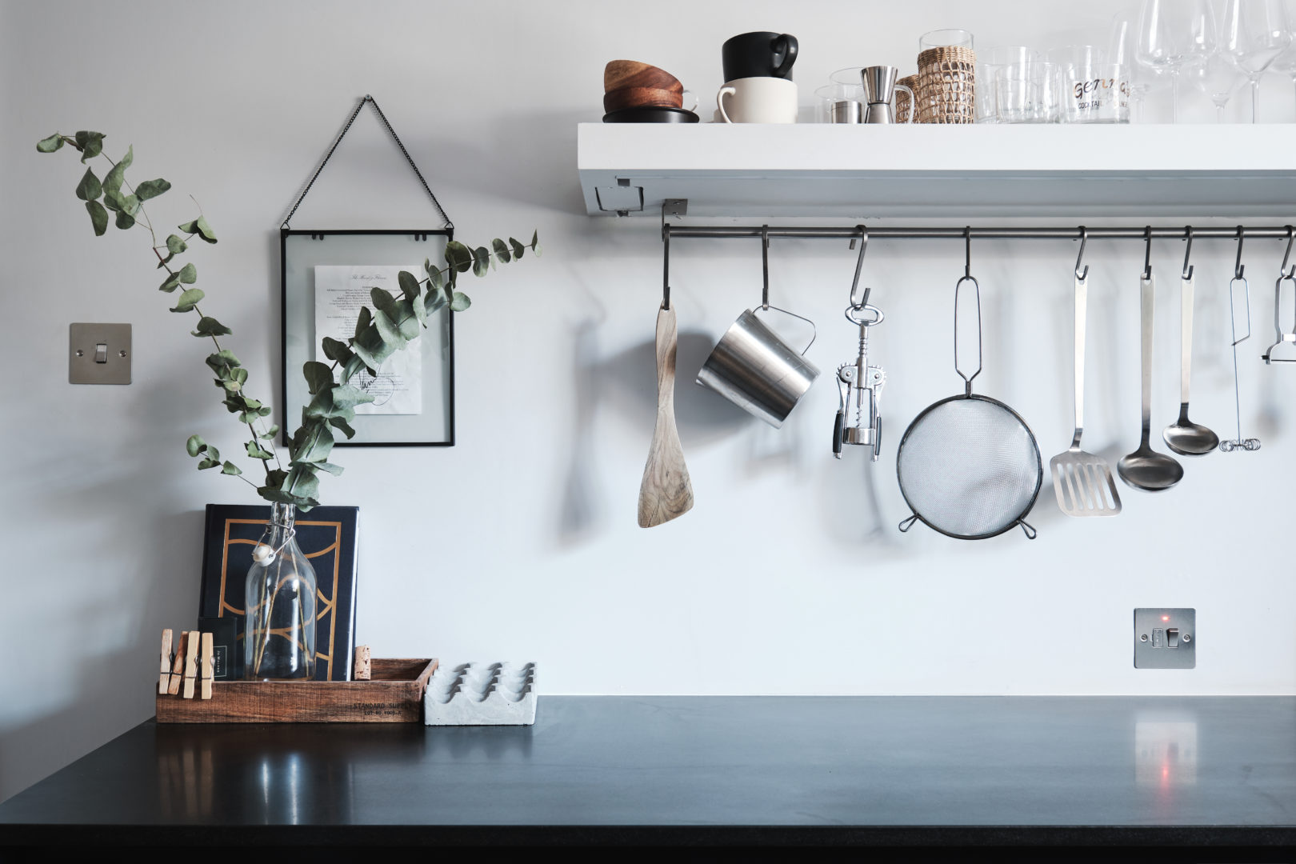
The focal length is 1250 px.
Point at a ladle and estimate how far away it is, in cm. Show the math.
Position in the image: (1145, 456)
Endpoints: (1147, 231), (1150, 490)
Span in pixels = sqrt((1150 - 1147)^2 + (490 - 231)^2) = 259 px
Physical span: about 35.3 cm
Depth = focal length * physical span / span in pixels = 1250 * 35.3 / 259 = 170.4 cm
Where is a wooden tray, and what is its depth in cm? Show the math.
Position in the image: (310, 698)
Endpoints: (157, 711), (426, 688)
Span in pixels = sqrt((426 - 157)^2 + (711 - 688)^2) = 270 px
Physical span: about 34.0 cm
Depth = focal length * physical span / span in pixels = 1250 * 34.0 / 270 = 157.4 cm
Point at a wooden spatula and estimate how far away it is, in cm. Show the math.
Position in the image: (665, 441)
Endpoints: (660, 523), (668, 309)
Span in pixels = sqrt((668 - 660)^2 + (523 - 309)^2) = 214 px
Physical span: about 28.5 cm
Depth = focal length * physical span / span in pixels = 1250 * 28.5 / 214 = 166.5 cm
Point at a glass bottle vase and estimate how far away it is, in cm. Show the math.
Position in the image: (280, 605)
Endpoints: (279, 680), (282, 504)
Span in pixels = sqrt((282 - 279)^2 + (680 - 504)^2) = 176 px
Physical span: about 22.5 cm
Depth = focal length * physical span / span in pixels = 1250 * 22.5 / 176 = 159.8 cm
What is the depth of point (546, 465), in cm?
172.9
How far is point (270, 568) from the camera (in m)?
1.593
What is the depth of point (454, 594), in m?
1.724
